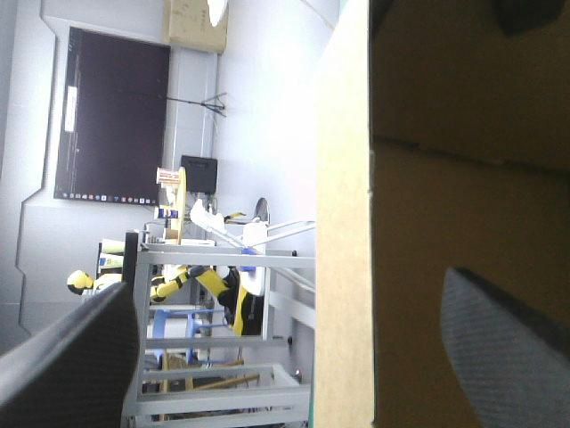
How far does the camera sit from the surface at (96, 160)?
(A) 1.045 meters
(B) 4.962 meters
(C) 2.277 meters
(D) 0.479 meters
(B)
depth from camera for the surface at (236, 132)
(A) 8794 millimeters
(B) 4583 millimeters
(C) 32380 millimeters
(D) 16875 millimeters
(B)
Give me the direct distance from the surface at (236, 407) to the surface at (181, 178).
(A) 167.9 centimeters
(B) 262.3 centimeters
(A)
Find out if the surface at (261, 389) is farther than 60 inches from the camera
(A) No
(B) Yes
(B)
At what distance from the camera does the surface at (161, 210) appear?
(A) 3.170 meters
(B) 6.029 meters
(A)
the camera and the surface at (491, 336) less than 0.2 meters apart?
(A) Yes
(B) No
(A)
